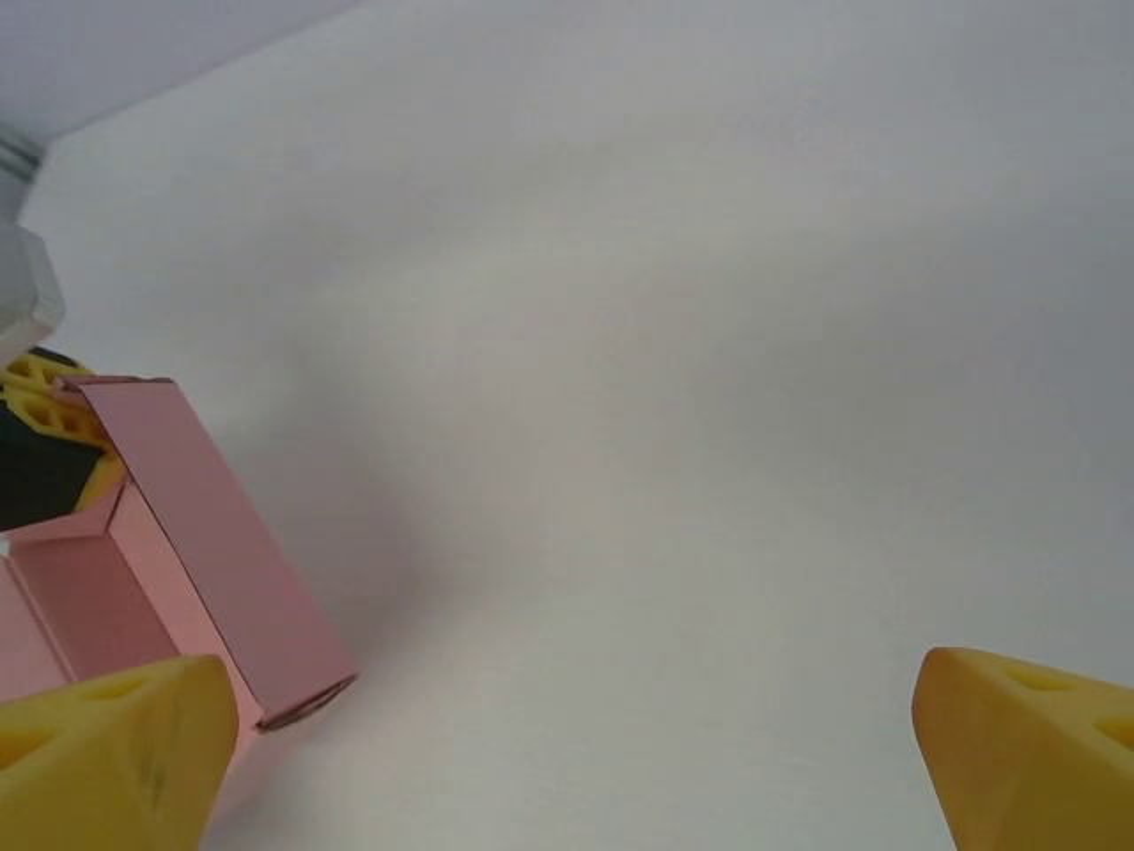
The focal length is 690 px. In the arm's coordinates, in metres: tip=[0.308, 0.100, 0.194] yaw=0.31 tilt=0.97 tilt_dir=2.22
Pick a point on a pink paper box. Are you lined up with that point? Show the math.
Pink paper box: pixel (190, 532)
Spot straight below the gripper: (798, 719)
Offset right in the image ≈ -0.174 m
Offset up in the image ≈ 0.058 m
Image right, in the arm's axes = (cos(yaw), sin(yaw)) = (cos(0.31), sin(0.31)) = (0.952, 0.305)
Image up, in the arm's axes = (-sin(yaw), cos(yaw)) = (-0.305, 0.952)
Move = offset right * image right + offset up * image up = -0.174 * (0.952, 0.305) + 0.058 * (-0.305, 0.952) = (-0.183, 0.002) m
Target = tip + move = (0.308, 0.100) + (-0.183, 0.002) = (0.125, 0.102) m
Length of the move = sqrt((-0.183)^2 + 0.002^2) = 0.183 m
Lined up (within 0.02 m)? 0.183 >= 0.02, so no
